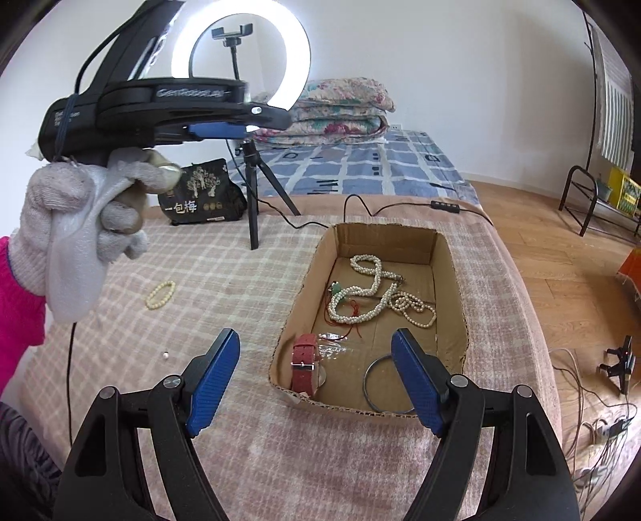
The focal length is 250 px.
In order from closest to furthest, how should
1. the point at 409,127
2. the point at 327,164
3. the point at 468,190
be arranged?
the point at 468,190, the point at 327,164, the point at 409,127

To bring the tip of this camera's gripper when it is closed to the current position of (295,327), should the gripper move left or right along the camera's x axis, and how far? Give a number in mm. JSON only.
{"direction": "left", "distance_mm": 22}

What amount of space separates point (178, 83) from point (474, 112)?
5.526 feet

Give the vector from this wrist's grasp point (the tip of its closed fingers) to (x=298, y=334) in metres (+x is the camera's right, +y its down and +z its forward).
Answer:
(-0.019, 0.036, 0.129)

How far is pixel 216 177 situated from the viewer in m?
0.49

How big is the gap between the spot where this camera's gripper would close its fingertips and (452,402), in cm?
7.9

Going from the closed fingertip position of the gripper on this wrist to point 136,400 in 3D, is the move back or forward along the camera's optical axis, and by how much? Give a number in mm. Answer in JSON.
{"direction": "back", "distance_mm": 68}

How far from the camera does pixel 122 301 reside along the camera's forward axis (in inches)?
14.84

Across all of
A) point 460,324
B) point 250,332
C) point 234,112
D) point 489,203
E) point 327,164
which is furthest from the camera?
point 489,203

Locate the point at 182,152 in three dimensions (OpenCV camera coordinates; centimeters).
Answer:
(-52.0, -44.5, 79.0)

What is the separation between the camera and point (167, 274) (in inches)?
16.72

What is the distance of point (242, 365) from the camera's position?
0.27 meters

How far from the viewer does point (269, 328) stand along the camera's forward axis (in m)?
0.31

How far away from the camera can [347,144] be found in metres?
1.03

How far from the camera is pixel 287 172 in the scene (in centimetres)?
78.6

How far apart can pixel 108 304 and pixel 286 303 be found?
0.39 meters

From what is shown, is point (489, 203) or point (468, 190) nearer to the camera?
point (468, 190)

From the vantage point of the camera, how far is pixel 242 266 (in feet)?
1.36

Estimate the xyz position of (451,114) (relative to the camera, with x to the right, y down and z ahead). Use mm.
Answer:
(839, -938, 1135)

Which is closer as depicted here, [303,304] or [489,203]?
[303,304]

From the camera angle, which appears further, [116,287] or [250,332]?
[116,287]

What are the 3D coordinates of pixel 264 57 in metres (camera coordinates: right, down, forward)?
(-0.323, -1.325, 1.128)

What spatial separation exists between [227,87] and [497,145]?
1779 millimetres

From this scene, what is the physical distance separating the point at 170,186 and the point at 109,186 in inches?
1.77

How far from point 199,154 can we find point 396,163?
79.5cm

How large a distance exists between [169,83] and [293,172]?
29.00 inches

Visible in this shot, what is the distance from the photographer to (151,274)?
431 mm
